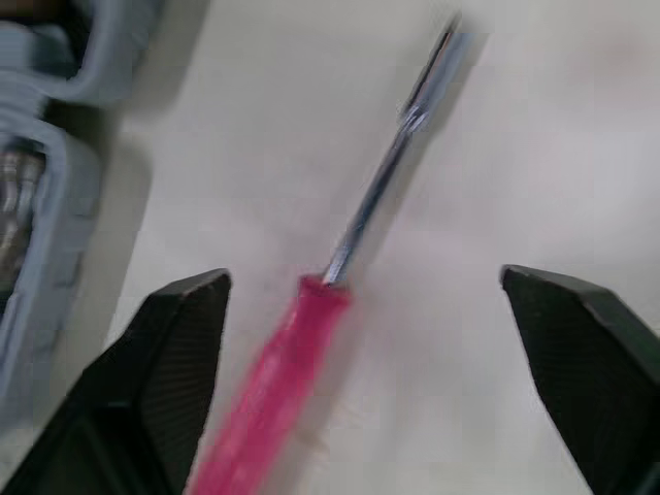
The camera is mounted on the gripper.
shallower of point (430,318) and point (116,276): Point (430,318).
depth reading for the screwdriver at (300,351): 132 mm.
measured depth of point (444,300): 123 mm.
point (152,195) depth (from camera): 143 mm.
depth of point (250,405): 135 mm.
